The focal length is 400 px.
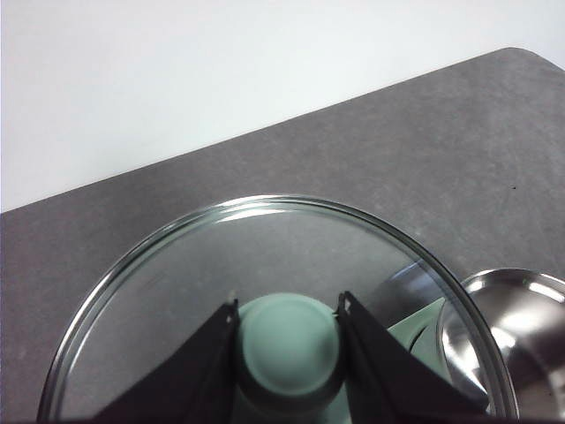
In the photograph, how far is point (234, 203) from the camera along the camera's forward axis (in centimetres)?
17.0

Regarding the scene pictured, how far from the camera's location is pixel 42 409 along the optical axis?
0.419 ft

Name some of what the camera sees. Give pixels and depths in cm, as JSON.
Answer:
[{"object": "lid", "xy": [265, 265], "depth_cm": 47.2}]

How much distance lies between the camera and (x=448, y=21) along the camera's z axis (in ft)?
2.31

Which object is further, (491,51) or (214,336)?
(491,51)

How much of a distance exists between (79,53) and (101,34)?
3.1 centimetres

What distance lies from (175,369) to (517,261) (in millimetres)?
534

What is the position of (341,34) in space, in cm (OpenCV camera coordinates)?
(7.7, -26.6, 59.9)

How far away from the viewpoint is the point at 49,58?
415mm

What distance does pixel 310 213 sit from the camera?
172mm

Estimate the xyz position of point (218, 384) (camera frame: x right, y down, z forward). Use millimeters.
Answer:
(-16, 40, 93)

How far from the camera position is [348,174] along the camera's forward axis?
591mm

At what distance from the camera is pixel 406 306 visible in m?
0.43

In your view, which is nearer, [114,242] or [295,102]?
[114,242]

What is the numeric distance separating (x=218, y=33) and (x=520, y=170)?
1.587ft

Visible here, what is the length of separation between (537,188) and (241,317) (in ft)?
2.04

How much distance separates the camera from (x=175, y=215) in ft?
1.72

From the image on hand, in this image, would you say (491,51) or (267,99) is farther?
(491,51)
